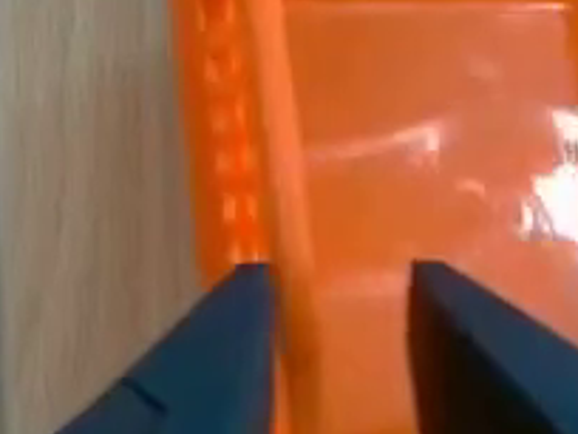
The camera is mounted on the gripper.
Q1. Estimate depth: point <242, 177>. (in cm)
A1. It's about 13.4 cm away.

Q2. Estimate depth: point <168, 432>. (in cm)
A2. It's about 6.7 cm away.

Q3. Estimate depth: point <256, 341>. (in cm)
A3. It's about 8.4 cm away.

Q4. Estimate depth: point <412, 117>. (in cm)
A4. It's about 18.2 cm away.

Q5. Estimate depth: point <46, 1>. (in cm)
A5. It's about 19.1 cm away.

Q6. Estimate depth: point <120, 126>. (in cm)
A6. It's about 19.2 cm away.

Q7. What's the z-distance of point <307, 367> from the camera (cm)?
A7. That's 10.5 cm.

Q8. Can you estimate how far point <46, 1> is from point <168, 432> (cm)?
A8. Somewhere around 14.4 cm.

